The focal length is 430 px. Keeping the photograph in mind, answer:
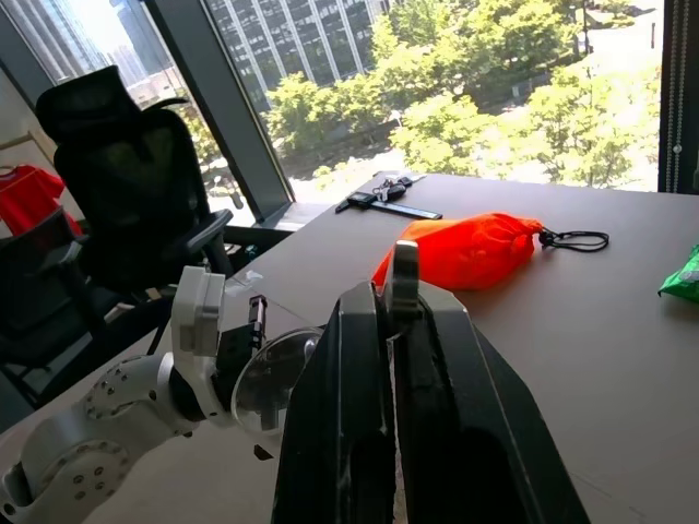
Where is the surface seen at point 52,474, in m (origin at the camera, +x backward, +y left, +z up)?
(-0.278, 0.190, -0.134)

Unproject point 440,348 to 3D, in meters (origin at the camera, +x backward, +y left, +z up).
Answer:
(-0.070, -0.015, -0.013)

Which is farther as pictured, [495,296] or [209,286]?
[495,296]

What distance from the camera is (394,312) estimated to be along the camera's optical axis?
0.259 feet

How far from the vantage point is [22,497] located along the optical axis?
0.923 feet

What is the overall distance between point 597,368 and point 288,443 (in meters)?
0.374

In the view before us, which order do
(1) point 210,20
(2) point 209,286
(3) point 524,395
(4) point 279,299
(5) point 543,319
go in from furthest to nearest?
(1) point 210,20, (4) point 279,299, (5) point 543,319, (2) point 209,286, (3) point 524,395

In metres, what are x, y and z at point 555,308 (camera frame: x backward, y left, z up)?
(-0.431, -0.210, -0.041)

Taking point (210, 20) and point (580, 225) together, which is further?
point (210, 20)

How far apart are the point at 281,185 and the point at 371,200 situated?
1.008 meters

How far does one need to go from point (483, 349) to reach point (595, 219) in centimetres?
53.0

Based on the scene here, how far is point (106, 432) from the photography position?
0.963ft

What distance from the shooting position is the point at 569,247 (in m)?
0.492

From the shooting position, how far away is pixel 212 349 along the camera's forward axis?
0.944 ft

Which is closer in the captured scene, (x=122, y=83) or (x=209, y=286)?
(x=209, y=286)

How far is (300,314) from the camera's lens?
57.8 cm

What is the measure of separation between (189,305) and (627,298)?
0.390m

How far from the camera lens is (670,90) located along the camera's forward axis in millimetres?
626

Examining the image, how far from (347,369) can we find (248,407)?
195 mm

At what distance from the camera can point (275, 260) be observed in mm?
743

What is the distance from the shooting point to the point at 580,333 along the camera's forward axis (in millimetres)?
396

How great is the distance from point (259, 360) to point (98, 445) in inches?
5.50

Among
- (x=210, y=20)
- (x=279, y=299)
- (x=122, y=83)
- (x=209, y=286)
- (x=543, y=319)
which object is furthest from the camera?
(x=210, y=20)
